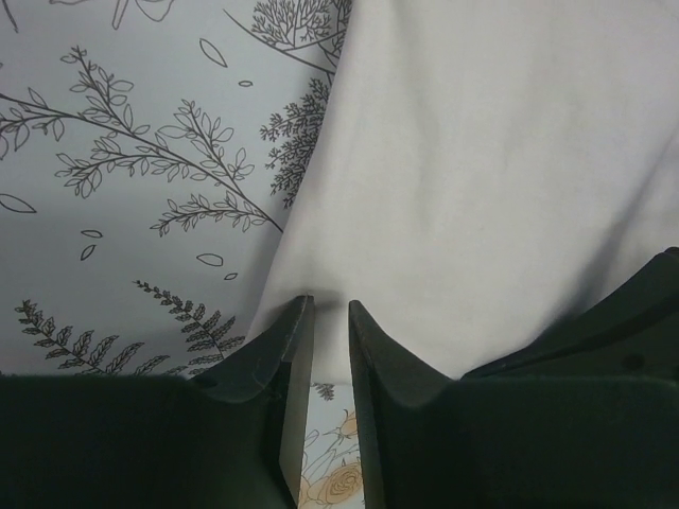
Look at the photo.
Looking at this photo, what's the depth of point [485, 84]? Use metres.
That's 0.152 m.
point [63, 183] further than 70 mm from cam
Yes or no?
Yes
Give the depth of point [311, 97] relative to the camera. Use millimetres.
Depth: 127 mm.
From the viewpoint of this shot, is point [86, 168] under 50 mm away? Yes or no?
No
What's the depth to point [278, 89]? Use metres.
Depth: 0.121 m.
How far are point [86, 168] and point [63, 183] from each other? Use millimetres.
They're about 7 mm apart.
